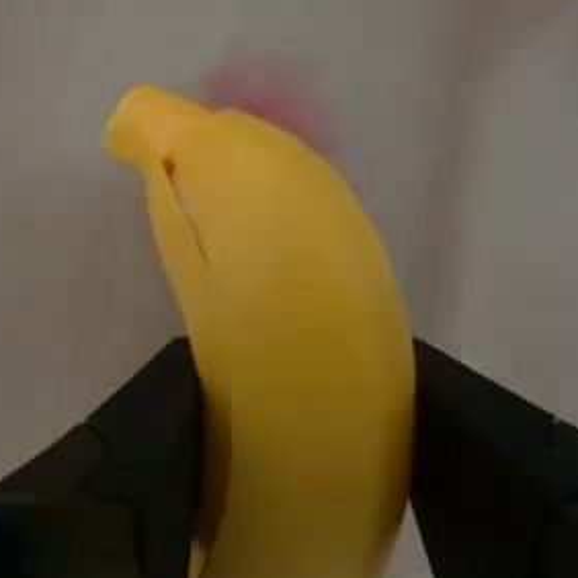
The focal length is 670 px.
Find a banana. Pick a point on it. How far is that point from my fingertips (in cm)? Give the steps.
Where the fingertips would meet: at (298, 376), depth ≈ 11.0 cm
Banana: at (269, 246), depth ≈ 8.4 cm
Ahead = object depth − fingertip depth = 8.4 − 11.0 = -2.6 cm
Right of the fingertips ≈ -0.6 cm
Down from the fingertips ≈ -2.1 cm
Straight-line distance = √(ahead² + right² + down²) = √((-2.6)² + (-0.6)² + (-2.1)²) = 3.4 cm
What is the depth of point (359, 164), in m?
0.16
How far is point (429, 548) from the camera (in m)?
0.09
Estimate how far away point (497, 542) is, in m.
0.07
